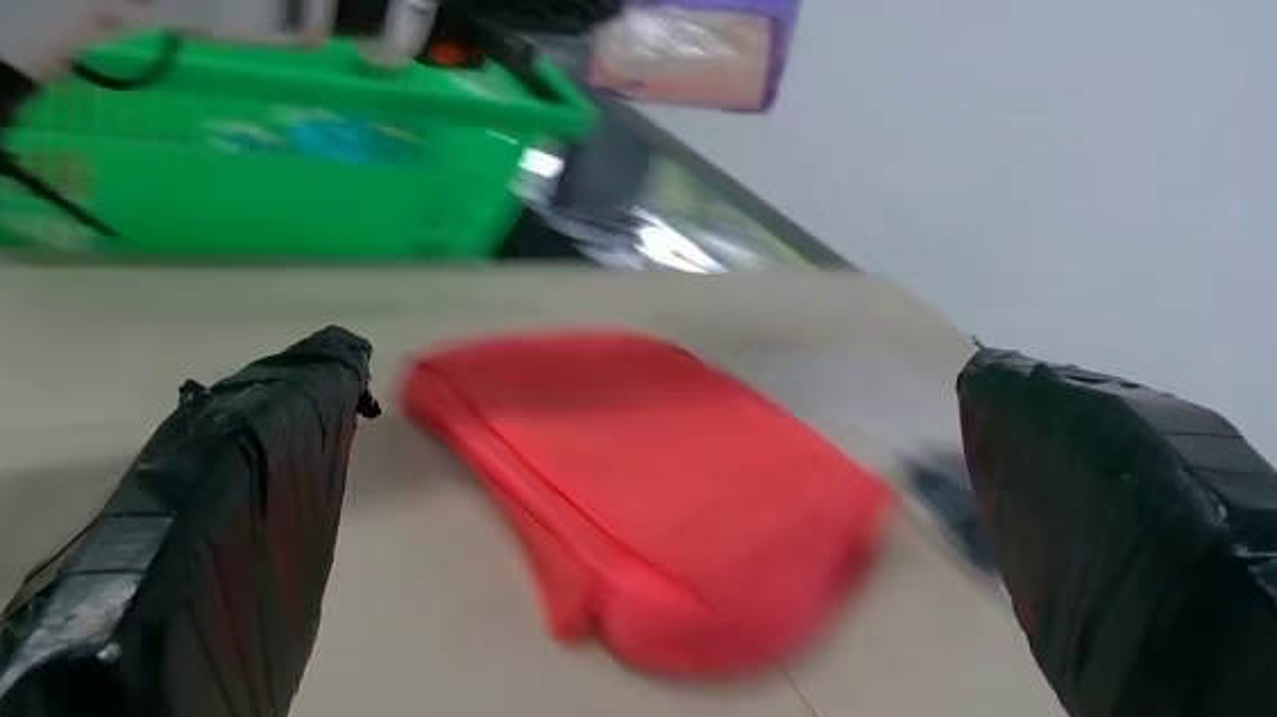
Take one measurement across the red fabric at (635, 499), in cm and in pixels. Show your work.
Physical size ≈ 22.6 cm
Endpoints: (427, 357), (823, 627)
Apparent size = √((823 - 427)² + (627 - 357)²) = 479 px
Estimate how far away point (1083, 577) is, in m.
0.07
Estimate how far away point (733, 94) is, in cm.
39.7
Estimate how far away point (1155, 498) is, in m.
0.07
